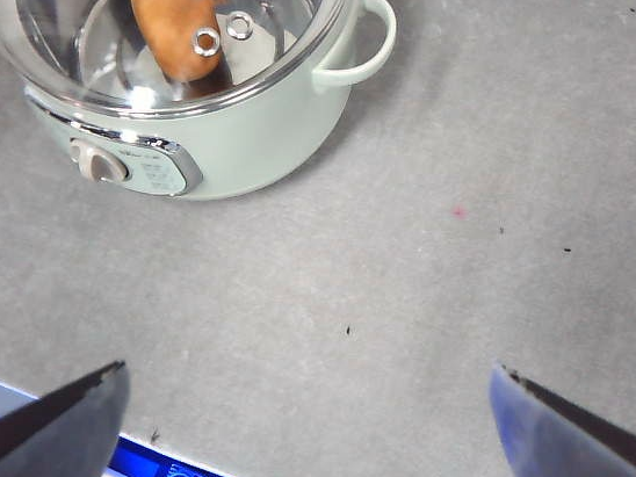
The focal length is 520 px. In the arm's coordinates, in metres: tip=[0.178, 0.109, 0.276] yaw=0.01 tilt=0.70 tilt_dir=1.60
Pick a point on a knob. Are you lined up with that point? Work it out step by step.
Knob: pixel (98, 165)
Spot straight below the gripper: (321, 425)
Gap right in the picture ~ -0.149 m
Gap up in the picture ~ 0.160 m
Picture right, in the arm's axes = (cos(yaw), sin(yaw)) = (cos(0.01), sin(0.01)) = (1.000, 0.010)
Picture up, in the arm's axes = (-sin(yaw), cos(yaw)) = (-0.010, 1.000)
Move = gap right * picture right + gap up * picture up = -0.149 * (1.000, 0.010) + 0.160 * (-0.010, 1.000) = (-0.151, 0.159) m
New position = tip + move = (0.178, 0.109) + (-0.151, 0.159) = (0.027, 0.268) m
Length of the move = sqrt((-0.151)**2 + 0.159**2) = 0.219 m
Lined up (within 0.02 m)? 0.219 >= 0.02, so no
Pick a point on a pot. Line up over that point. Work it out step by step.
Pot: pixel (216, 136)
Spot straight below the gripper: (321, 425)
Gap right in the picture ~ -0.068 m
Gap up in the picture ~ 0.169 m
Picture right, in the arm's axes = (cos(yaw), sin(yaw)) = (cos(0.01), sin(0.01)) = (1.000, 0.010)
Picture up, in the arm's axes = (-sin(yaw), cos(yaw)) = (-0.010, 1.000)
Move = gap right * picture right + gap up * picture up = -0.068 * (1.000, 0.010) + 0.169 * (-0.010, 1.000) = (-0.070, 0.168) m
New position = tip + move = (0.178, 0.109) + (-0.070, 0.168) = (0.108, 0.277) m
Length of the move = sqrt((-0.070)**2 + 0.168**2) = 0.182 m
Lined up before moving (within 0.02 m)? 0.182 >= 0.02, so no
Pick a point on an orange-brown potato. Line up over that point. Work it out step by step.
Orange-brown potato: pixel (167, 21)
Spot straight below the gripper: (321, 425)
Gap right in the picture ~ -0.108 m
Gap up in the picture ~ 0.260 m
Picture right, in the arm's axes = (cos(yaw), sin(yaw)) = (cos(0.01), sin(0.01)) = (1.000, 0.010)
Picture up, in the arm's axes = (-sin(yaw), cos(yaw)) = (-0.010, 1.000)
Move = gap right * picture right + gap up * picture up = -0.108 * (1.000, 0.010) + 0.260 * (-0.010, 1.000) = (-0.111, 0.259) m
New position = tip + move = (0.178, 0.109) + (-0.111, 0.259) = (0.067, 0.368) m
Length of the move = sqrt((-0.111)**2 + 0.259**2) = 0.282 m
Lined up before moving (within 0.02 m)? 0.282 >= 0.02, so no
